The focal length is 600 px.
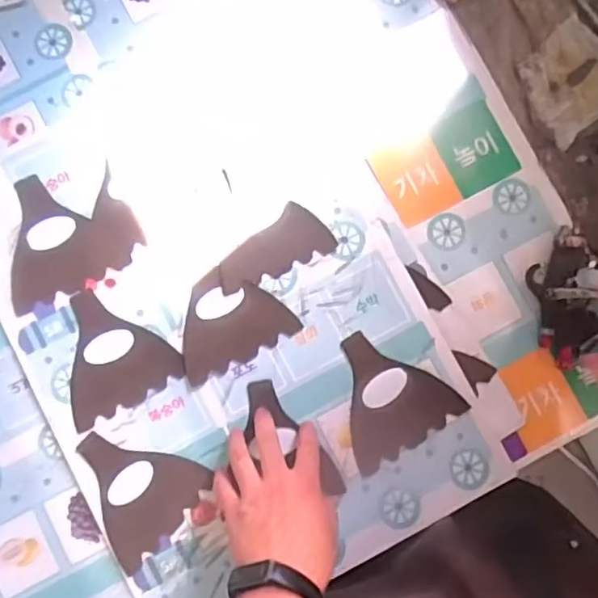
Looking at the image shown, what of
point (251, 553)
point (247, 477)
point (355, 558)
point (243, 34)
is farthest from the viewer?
point (243, 34)

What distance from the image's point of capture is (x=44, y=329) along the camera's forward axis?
0.605 m

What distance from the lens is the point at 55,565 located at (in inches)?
23.51

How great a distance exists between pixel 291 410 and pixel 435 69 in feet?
1.261

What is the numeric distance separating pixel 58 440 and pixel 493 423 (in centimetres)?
43.3

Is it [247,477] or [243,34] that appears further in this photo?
[243,34]

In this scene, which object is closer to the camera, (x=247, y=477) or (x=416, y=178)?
(x=247, y=477)

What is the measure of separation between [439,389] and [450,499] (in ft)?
0.350

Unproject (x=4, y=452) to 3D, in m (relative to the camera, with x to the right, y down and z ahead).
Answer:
(-0.295, 0.153, 0.604)

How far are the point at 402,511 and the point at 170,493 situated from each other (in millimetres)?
229

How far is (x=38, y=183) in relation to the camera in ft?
1.994

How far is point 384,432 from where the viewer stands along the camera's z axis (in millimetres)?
598

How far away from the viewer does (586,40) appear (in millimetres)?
626

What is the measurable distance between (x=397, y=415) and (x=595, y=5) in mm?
471

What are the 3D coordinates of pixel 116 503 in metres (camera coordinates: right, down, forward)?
(-0.180, 0.201, 0.594)

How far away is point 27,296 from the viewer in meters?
0.604

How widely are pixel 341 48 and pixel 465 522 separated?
1.628ft

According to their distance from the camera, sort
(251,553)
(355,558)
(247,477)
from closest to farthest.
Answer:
(251,553), (247,477), (355,558)

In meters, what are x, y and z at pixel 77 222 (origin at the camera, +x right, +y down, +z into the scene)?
(-0.224, -0.077, 0.610)

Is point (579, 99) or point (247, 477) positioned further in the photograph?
point (579, 99)

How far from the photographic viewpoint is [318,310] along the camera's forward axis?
608 mm

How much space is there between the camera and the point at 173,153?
2.017ft

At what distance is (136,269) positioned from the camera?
23.95 inches
